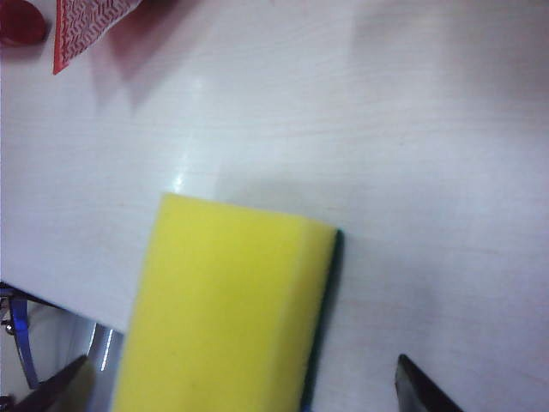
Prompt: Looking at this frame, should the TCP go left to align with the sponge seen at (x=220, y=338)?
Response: Yes

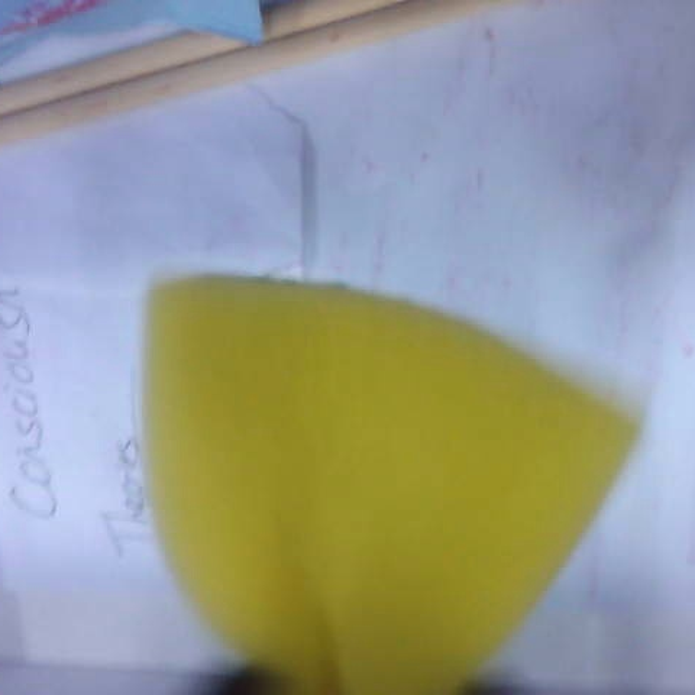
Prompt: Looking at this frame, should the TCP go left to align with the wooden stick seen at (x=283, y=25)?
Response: Yes

